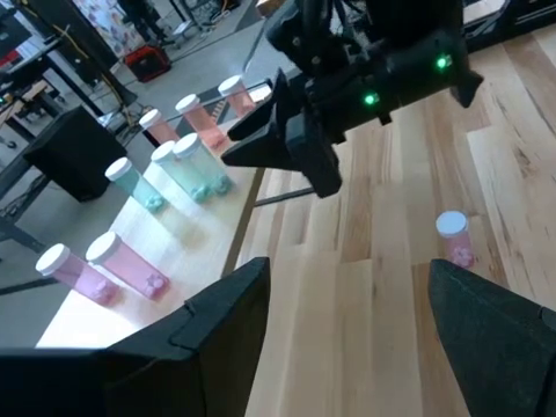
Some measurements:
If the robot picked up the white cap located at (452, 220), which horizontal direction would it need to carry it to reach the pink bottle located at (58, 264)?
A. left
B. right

A. left

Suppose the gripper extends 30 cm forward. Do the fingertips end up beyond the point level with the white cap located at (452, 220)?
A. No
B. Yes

B. Yes

